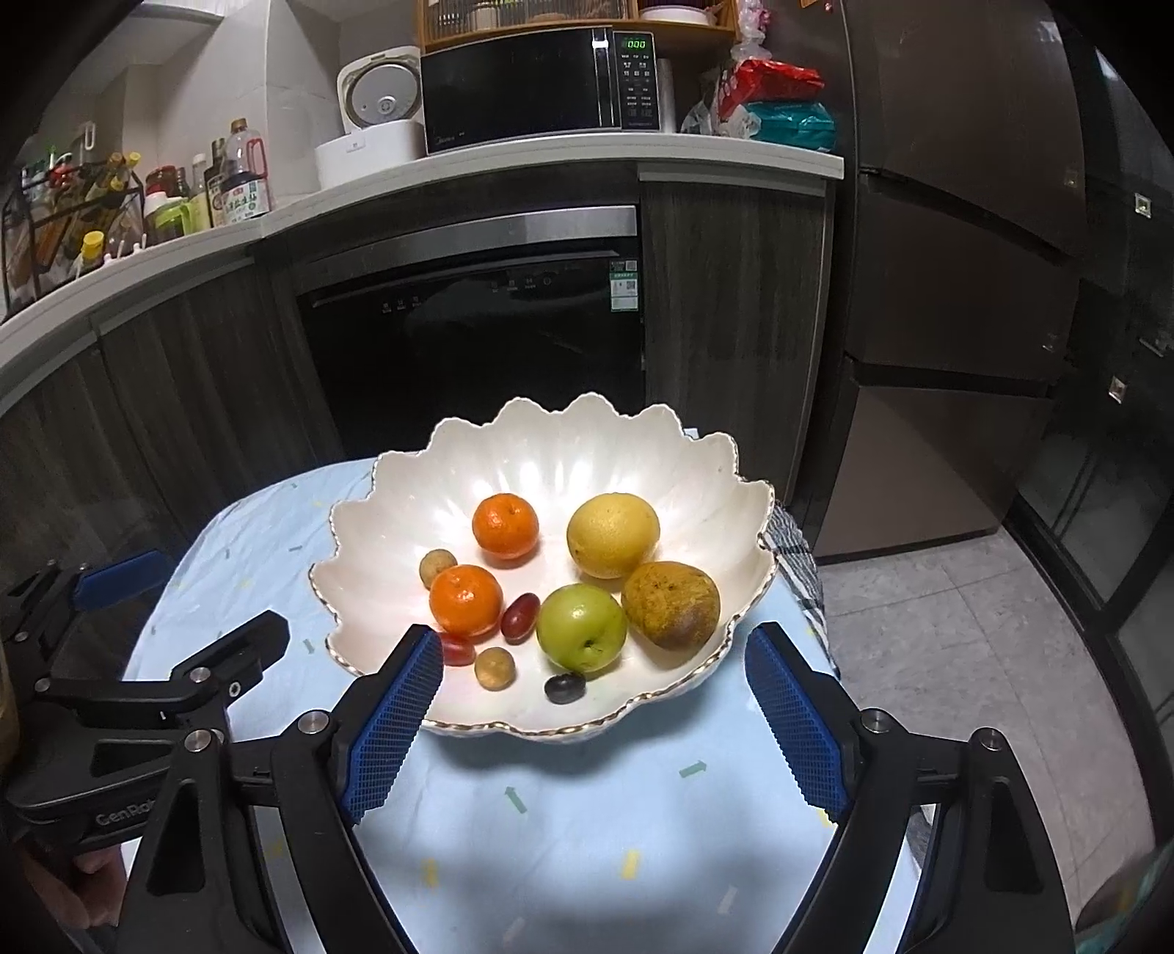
If I crop a thin strip at a time from the right side, which of the dark dishwasher or the brown pear stays in the picture longer?
the dark dishwasher

Scanning the photo from the right edge inward, does the brown pear show up earlier than the mandarin at column 464, row 600?
yes

A laser rangefinder at the camera fires one pulse that strikes both the dark dishwasher and the small tan round fruit at column 494, row 668. Does the reflection off the dark dishwasher come back earlier?
no

Someone ordered these by distance from the lens, farthest first: the small tan round fruit at column 494, row 668, then the dark dishwasher. Is that correct or wrong?
wrong

After turning the picture upside down, would the mandarin at column 464, row 600 end up nearer the top edge than the dark dishwasher?
yes

